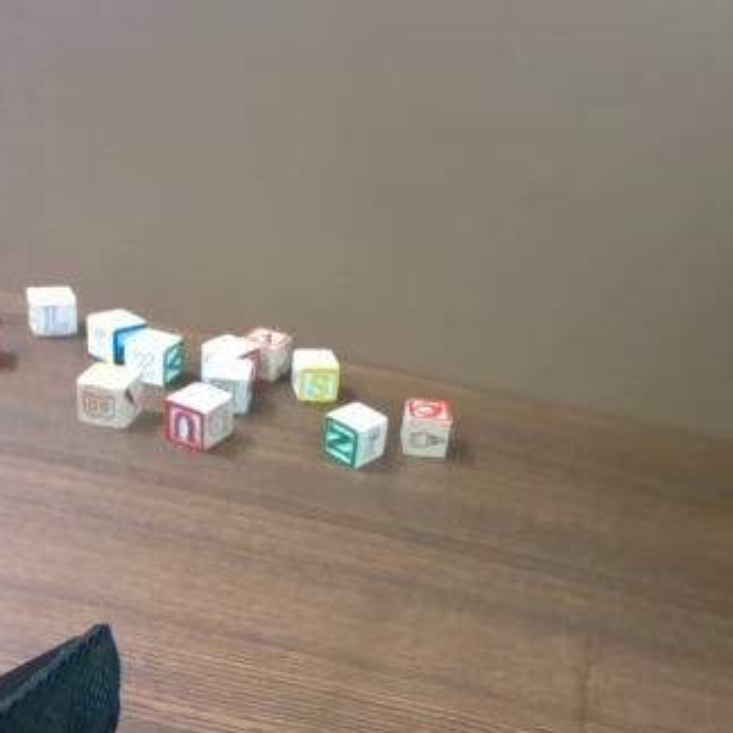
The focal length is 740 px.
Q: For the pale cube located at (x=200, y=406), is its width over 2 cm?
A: Yes.
